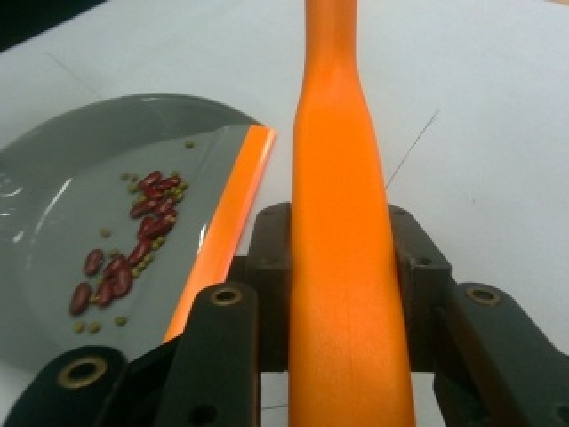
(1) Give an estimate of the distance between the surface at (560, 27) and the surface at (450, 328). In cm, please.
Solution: Roughly 31.5 centimetres
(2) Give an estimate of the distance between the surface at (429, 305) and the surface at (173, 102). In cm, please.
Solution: Roughly 24.4 centimetres
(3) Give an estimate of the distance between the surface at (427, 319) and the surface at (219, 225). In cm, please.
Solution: Roughly 14.5 centimetres
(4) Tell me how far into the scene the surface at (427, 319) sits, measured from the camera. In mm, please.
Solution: Roughly 76 millimetres
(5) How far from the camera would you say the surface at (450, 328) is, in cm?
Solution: Roughly 6.8 centimetres
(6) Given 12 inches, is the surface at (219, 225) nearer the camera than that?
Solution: Yes
